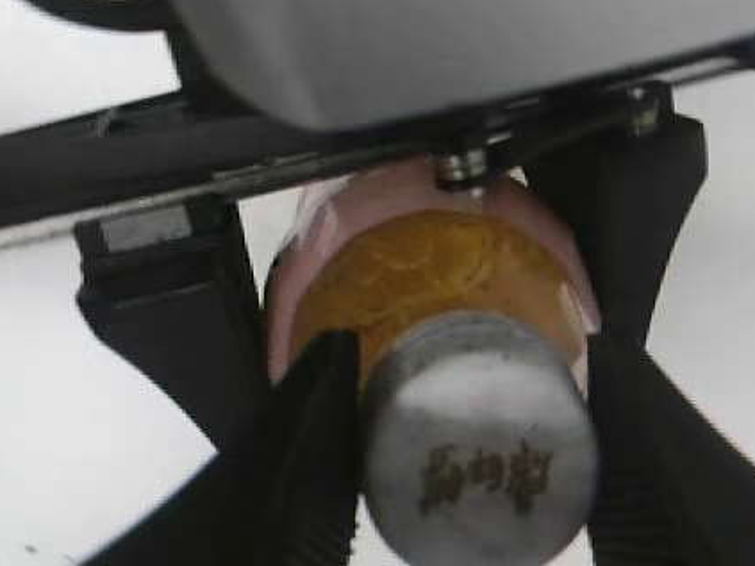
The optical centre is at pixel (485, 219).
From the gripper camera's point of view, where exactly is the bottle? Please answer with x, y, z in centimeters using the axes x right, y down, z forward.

[-0.3, 1.1, 13.0]

